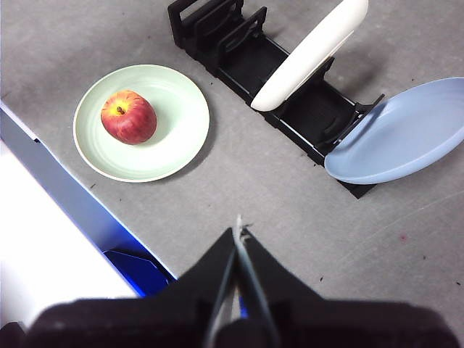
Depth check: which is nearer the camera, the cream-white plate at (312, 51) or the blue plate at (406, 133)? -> Going with the cream-white plate.
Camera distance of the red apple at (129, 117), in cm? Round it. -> The camera is 44 centimetres from the red apple at (129, 117).
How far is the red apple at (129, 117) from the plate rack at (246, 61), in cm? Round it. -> It's about 23 centimetres.
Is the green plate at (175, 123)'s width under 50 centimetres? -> yes
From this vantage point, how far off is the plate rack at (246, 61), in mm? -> That's 556 millimetres.
